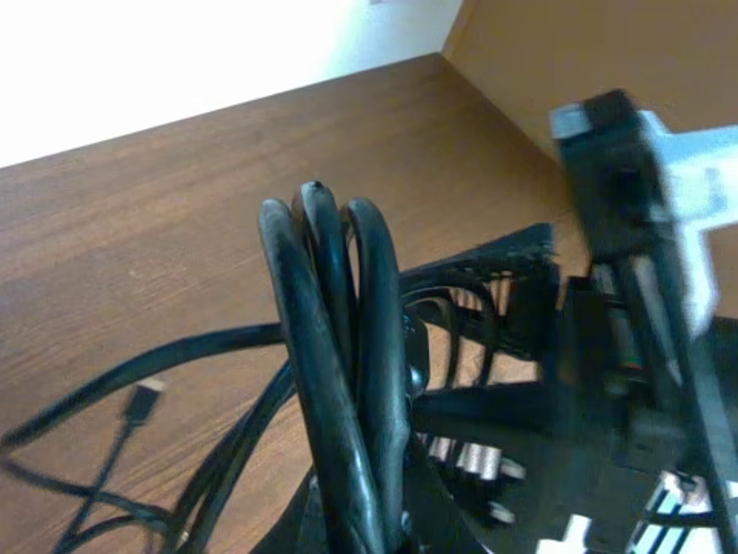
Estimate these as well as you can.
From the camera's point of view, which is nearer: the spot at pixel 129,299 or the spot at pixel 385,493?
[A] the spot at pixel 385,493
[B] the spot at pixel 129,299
[A] the spot at pixel 385,493
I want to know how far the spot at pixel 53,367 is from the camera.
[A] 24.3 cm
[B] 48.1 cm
[B] 48.1 cm
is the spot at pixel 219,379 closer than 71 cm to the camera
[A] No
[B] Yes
[B] Yes
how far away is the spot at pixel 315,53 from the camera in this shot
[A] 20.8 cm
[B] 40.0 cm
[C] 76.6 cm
[C] 76.6 cm
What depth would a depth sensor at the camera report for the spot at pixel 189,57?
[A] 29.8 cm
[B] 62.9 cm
[B] 62.9 cm
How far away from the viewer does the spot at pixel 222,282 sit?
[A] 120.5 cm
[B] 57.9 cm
[B] 57.9 cm
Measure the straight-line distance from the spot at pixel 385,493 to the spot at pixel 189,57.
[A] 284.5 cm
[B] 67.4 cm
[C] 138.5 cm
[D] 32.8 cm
[B] 67.4 cm
